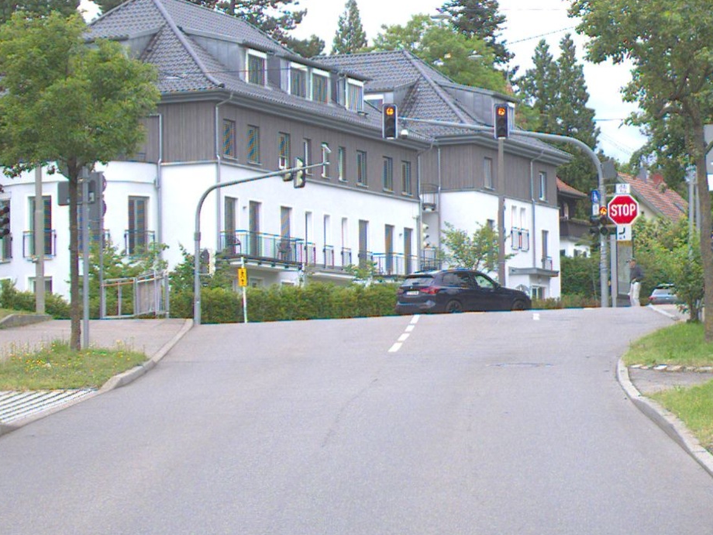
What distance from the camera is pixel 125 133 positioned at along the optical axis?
3395 centimetres

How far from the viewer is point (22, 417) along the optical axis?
25385 millimetres

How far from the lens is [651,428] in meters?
22.2

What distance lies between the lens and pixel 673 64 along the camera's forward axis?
32.7m

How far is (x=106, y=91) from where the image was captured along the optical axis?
3360 cm

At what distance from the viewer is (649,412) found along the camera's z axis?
24.3 meters

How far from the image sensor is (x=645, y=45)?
3249cm

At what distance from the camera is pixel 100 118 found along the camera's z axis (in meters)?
33.3
